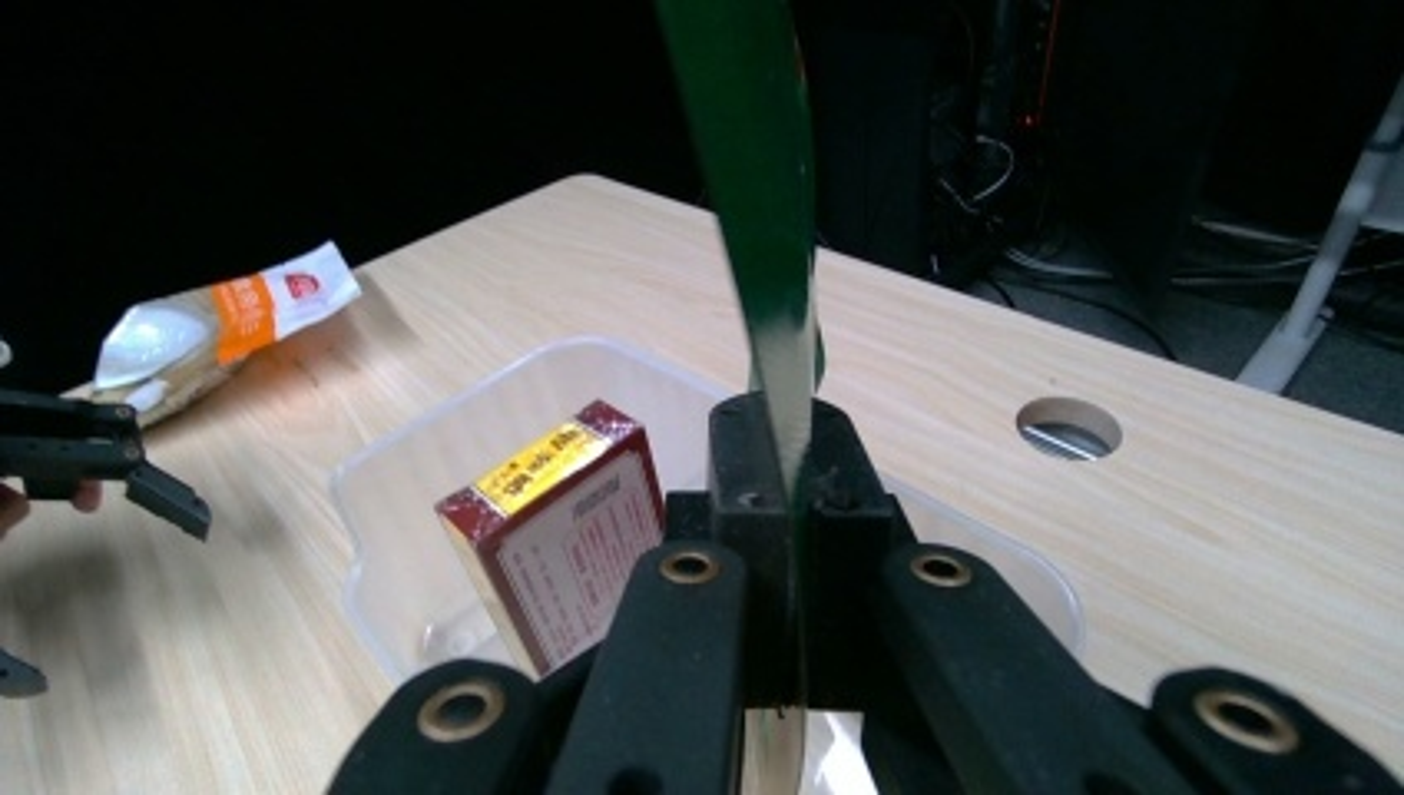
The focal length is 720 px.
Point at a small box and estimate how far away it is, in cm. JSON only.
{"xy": [554, 521], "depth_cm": 19.9}
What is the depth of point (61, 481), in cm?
32.6
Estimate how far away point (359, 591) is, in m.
0.279
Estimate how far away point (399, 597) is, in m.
0.305
